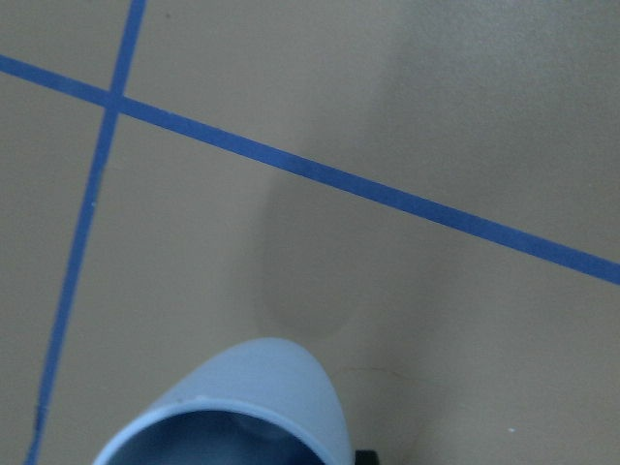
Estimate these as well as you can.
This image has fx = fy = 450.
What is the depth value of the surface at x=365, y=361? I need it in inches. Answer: Close to 10.0 in.
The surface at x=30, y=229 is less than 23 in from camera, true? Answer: Yes.
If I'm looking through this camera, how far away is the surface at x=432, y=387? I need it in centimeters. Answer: Depth: 24.8 cm.
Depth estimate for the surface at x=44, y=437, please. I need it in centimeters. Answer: I'd estimate 30.4 cm.
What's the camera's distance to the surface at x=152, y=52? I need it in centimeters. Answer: Estimated at 26.2 cm.
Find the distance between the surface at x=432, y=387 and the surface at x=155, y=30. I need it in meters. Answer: Around 0.259 m, point to point.
